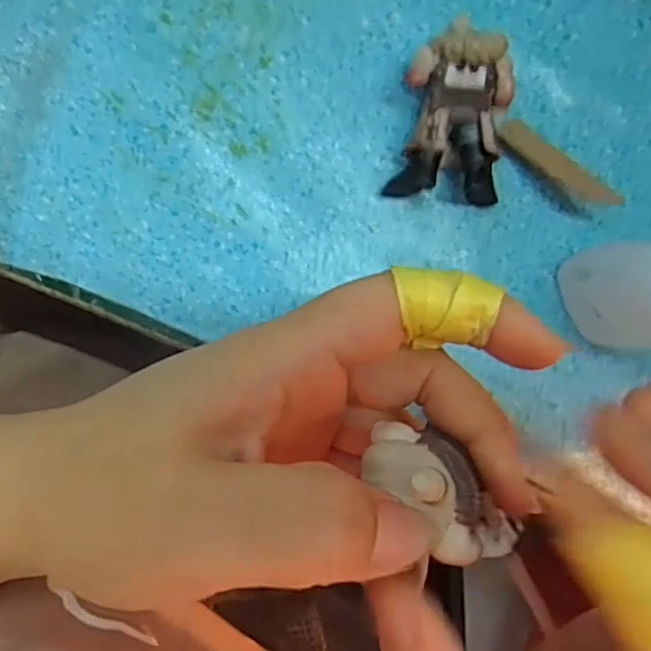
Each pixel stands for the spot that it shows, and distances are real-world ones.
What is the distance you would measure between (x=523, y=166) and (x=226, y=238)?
0.108 m

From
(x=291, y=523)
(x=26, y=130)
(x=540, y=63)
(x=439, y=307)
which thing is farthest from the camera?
(x=540, y=63)

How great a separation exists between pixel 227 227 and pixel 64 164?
0.196 feet

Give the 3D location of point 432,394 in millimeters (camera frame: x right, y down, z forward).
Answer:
(27, 18, 164)

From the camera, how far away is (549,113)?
0.227 m

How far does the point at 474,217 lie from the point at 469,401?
0.279ft

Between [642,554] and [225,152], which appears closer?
[642,554]

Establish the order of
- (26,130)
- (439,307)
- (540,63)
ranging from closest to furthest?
(439,307), (26,130), (540,63)

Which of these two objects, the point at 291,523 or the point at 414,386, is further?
the point at 414,386

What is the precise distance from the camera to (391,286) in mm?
144

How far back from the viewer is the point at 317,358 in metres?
0.139

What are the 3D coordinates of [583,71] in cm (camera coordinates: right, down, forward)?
(8.7, -8.8, 22.7)

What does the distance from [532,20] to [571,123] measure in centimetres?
3.8

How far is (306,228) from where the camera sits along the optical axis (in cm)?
21.3

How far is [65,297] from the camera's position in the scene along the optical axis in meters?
0.202

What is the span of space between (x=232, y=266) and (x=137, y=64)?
0.075 metres

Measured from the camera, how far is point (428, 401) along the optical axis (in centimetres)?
16.5

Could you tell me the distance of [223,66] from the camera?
0.206 meters

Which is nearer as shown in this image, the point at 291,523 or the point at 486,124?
the point at 291,523

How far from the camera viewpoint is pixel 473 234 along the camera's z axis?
0.224 m

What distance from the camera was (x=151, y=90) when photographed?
200 millimetres

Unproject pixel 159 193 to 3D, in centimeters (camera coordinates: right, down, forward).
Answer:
(-5.8, -4.6, 20.4)

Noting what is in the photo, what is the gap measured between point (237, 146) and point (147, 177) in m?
0.033
